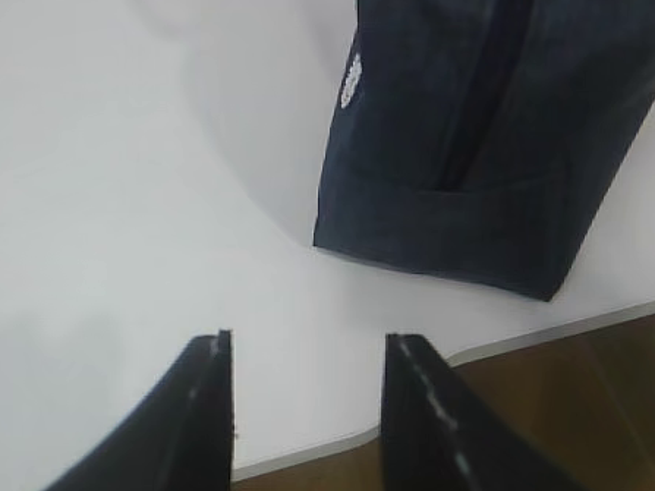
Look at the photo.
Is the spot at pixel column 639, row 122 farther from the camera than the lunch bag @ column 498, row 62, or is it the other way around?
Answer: The spot at pixel column 639, row 122.
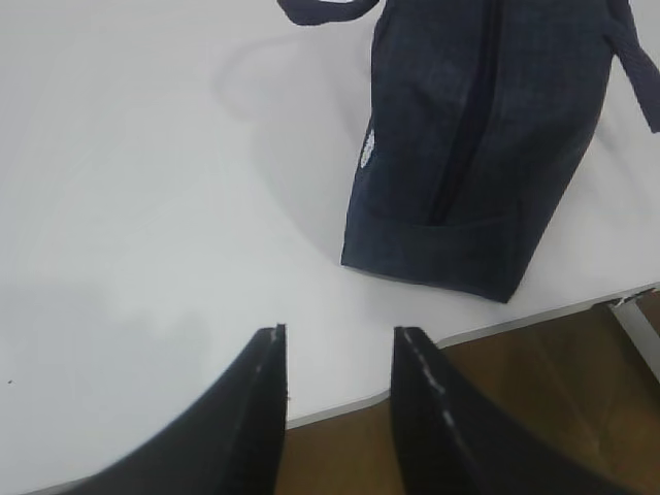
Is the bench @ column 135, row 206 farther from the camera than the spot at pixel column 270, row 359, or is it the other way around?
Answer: The bench @ column 135, row 206.
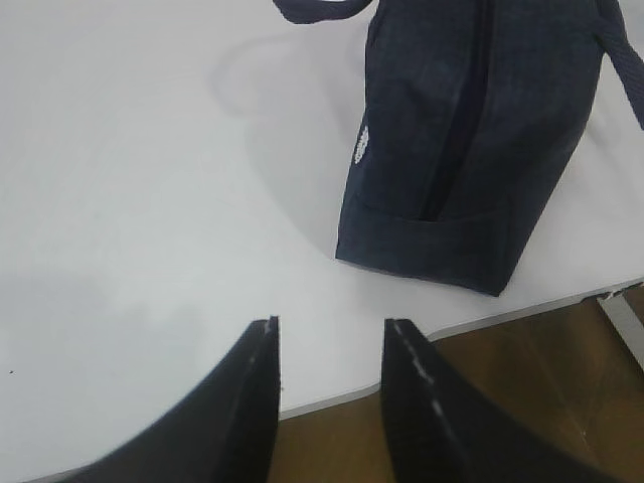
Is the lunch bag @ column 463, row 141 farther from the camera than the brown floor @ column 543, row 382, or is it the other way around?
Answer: The brown floor.
